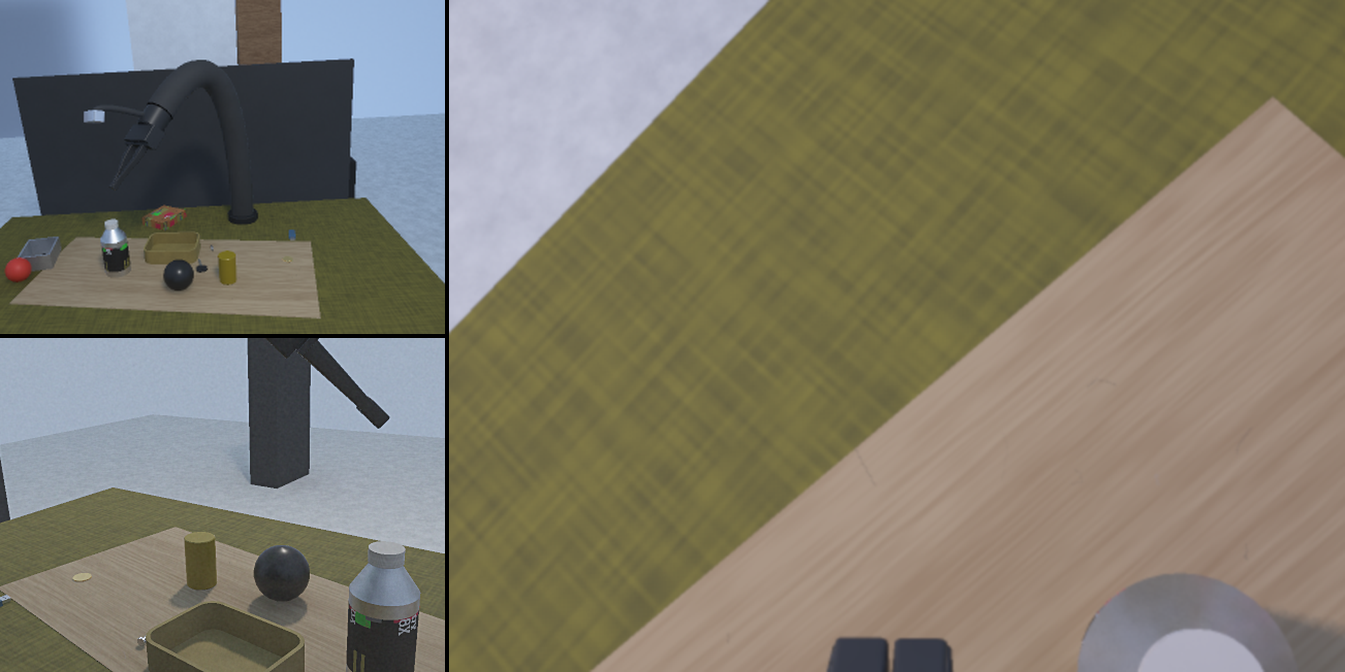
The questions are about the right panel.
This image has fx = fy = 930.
How much distance lies between point x=844, y=450 and point x=1182, y=535, point to point (inches)? Number only. Answer: 5.4
At what distance from the camera does point x=1039, y=264 appear (inches)? Number only. Answer: 15.3
From where this photo was taken, how far away is point x=876, y=393 (inches)? Number only. Answer: 15.2
What distance separates point x=1041, y=571 from the camera (inches)? Number only. Answer: 13.9
